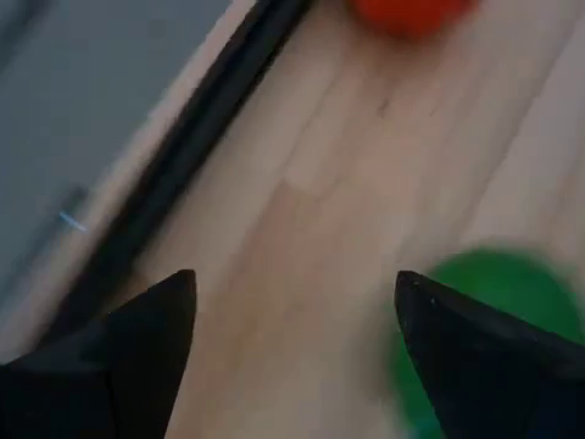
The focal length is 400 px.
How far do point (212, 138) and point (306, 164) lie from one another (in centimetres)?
4.9

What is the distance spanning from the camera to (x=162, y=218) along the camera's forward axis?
188mm

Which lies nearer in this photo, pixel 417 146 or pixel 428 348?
pixel 428 348

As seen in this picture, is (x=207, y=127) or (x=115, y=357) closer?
(x=115, y=357)

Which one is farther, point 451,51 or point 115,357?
point 451,51

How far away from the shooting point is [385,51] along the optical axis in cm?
21.0

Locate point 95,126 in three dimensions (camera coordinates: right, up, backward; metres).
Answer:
(-0.106, 0.050, -0.206)

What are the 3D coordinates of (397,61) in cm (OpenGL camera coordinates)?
(5.4, 8.2, -20.9)

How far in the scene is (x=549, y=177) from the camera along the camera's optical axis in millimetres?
194

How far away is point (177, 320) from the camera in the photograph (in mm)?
85

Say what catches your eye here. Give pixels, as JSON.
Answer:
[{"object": "orange-red fruit", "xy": [411, 14]}, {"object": "lime", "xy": [518, 290]}]

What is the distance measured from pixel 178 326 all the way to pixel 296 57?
0.168 meters

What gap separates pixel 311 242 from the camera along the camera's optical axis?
192 mm

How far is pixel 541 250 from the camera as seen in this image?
0.187 m

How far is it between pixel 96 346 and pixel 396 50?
0.203m

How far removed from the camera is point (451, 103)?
0.203 metres

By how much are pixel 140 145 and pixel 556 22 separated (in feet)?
0.727

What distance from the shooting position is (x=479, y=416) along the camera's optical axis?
0.075 m
